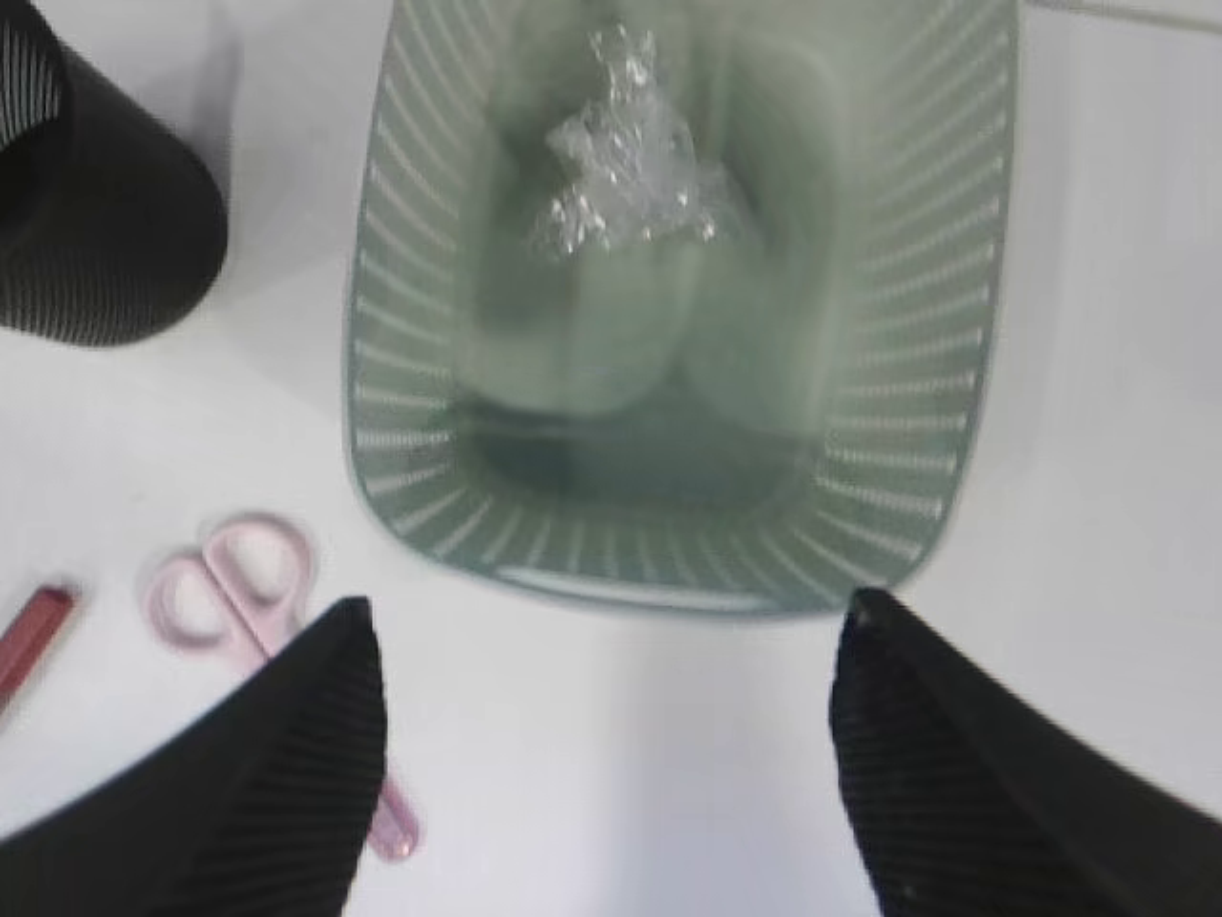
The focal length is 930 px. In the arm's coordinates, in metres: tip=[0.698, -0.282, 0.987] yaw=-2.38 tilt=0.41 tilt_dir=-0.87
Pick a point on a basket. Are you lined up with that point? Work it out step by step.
Basket: pixel (671, 556)
Spot straight below the gripper: (579, 491)
Gap right in the picture ~ 0.024 m
Gap up in the picture ~ -0.014 m
Picture right, in the arm's axes = (cos(yaw), sin(yaw)) = (cos(-2.38), sin(-2.38)) = (-0.724, -0.690)
Picture up, in the arm's axes = (-sin(yaw), cos(yaw)) = (0.690, -0.724)
Move = gap right * picture right + gap up * picture up = 0.024 * (-0.724, -0.690) + (-0.014) * (0.690, -0.724) = (-0.027, -0.006) m
Goal = tip + move = (0.698, -0.282) + (-0.027, -0.006) = (0.671, -0.288) m
Length of the move = sqrt((-0.027)**2 + (-0.006)**2) = 0.028 m
Lined up (within 0.02 m)? 0.028 >= 0.02, so no
